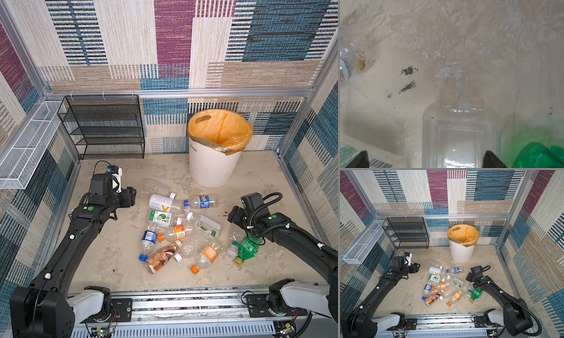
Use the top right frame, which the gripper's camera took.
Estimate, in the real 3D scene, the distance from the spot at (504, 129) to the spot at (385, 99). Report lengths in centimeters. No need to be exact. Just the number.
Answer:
14
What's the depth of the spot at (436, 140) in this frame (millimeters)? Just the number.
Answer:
167
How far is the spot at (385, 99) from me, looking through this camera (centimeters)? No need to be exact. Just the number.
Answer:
18
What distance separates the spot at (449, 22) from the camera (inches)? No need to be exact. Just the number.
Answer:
6
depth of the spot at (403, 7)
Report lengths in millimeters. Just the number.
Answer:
168
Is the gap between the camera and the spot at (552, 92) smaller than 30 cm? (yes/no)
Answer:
Yes.
